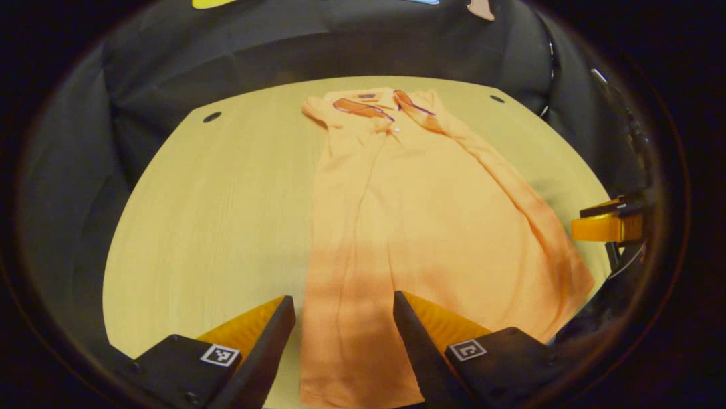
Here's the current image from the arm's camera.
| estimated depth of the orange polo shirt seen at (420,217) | 9 in |
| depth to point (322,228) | 9 in |
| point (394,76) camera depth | 24 in |
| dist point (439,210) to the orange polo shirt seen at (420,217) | 1 in |
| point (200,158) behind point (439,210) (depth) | 3 in |
